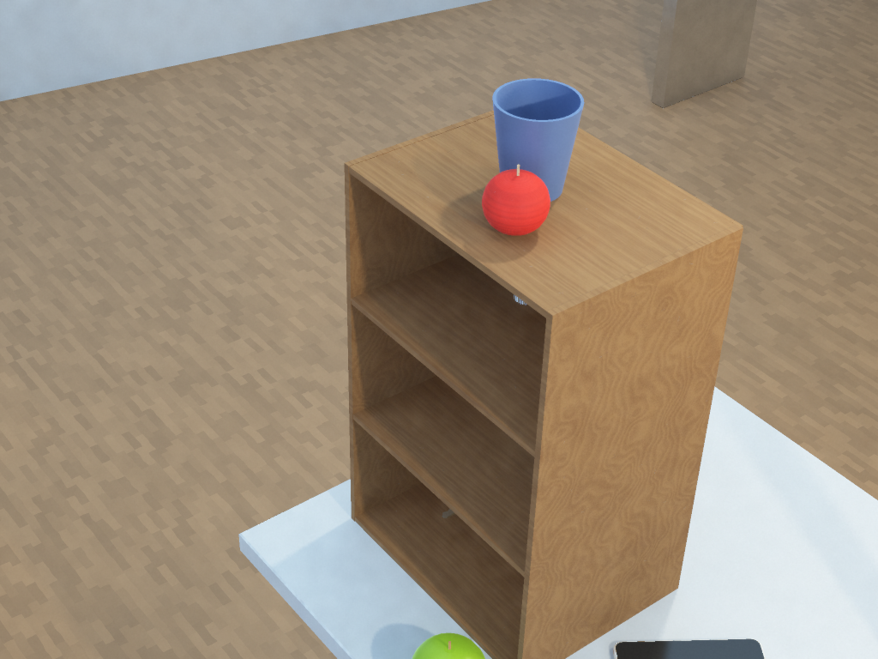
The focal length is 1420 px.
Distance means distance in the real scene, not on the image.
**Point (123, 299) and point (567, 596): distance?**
approx. 1.90 metres

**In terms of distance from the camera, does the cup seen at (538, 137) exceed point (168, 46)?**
no

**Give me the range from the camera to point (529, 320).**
approx. 1.43 metres

